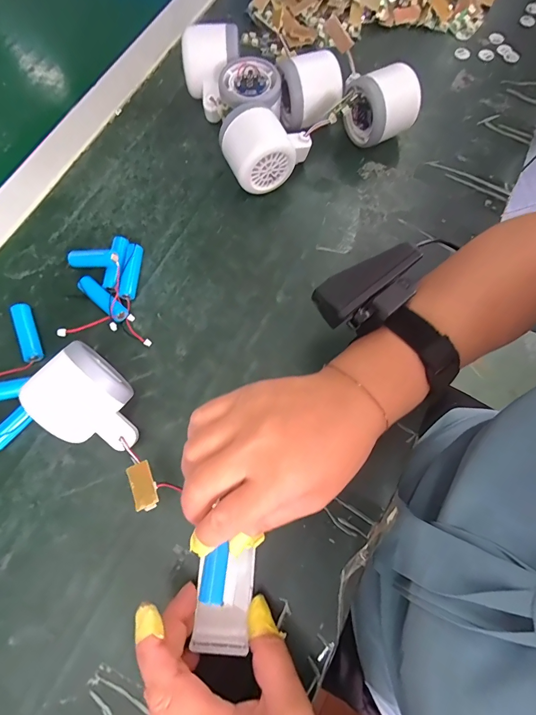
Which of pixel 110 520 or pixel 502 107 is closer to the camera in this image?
pixel 110 520

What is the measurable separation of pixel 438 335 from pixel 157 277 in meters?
0.242

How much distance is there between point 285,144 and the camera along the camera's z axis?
327 millimetres

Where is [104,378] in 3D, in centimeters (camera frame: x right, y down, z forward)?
(-11.4, 1.4, 25.2)

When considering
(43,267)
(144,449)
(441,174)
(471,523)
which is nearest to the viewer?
(471,523)

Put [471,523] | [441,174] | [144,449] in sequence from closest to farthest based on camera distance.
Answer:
[471,523] < [144,449] < [441,174]

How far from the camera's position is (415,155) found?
1.236 feet

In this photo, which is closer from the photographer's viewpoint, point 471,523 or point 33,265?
point 471,523

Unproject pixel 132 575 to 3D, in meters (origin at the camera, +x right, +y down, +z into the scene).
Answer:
(-0.098, 0.158, 0.261)

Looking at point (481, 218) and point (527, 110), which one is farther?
point (527, 110)

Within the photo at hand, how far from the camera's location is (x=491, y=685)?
0.634ft

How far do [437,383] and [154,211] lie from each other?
0.297m

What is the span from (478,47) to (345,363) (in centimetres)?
45.6

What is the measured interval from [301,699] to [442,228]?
0.382m

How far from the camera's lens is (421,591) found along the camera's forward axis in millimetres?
250

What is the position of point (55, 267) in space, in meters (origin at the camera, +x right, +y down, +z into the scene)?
(-0.195, -0.082, 0.330)

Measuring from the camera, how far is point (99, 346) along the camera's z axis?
1.030 feet

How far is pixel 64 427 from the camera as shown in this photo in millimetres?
247

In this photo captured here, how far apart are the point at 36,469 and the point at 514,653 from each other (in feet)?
1.089

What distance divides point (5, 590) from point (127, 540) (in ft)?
0.286

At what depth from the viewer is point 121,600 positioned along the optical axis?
0.257m

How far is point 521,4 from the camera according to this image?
43.7cm

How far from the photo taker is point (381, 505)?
0.276 metres
